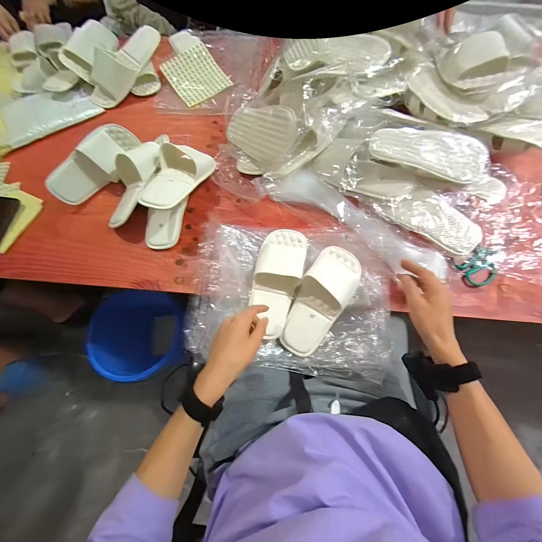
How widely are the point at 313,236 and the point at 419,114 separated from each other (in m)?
0.39

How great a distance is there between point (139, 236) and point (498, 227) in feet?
2.53

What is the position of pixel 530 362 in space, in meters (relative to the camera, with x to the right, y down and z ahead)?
(0.987, 0.347, 0.899)

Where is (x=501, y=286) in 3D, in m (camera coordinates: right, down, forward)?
(0.477, 0.032, 0.489)

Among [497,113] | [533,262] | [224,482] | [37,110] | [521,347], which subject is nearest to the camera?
[224,482]

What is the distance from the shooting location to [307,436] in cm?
30.8

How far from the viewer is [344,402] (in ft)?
1.30

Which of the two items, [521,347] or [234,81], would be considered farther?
[521,347]

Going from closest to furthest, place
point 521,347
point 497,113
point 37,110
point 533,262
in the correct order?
point 533,262
point 497,113
point 37,110
point 521,347

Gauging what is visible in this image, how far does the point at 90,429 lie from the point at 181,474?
935 mm

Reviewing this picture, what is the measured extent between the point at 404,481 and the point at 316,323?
0.25m

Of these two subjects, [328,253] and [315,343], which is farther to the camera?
[328,253]

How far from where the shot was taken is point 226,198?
1.934 feet

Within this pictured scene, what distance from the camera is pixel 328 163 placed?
0.57 meters

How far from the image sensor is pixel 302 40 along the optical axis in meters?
0.56

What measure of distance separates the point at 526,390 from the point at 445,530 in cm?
102.5

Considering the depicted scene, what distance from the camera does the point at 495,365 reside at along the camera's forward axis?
96.2 centimetres

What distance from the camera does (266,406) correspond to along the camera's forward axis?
38.7cm

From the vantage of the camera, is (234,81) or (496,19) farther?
(234,81)

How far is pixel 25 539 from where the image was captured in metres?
0.94

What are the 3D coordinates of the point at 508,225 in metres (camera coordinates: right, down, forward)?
(0.479, -0.091, 0.476)

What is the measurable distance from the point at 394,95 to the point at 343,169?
0.24 m

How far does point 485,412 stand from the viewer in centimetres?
28.9
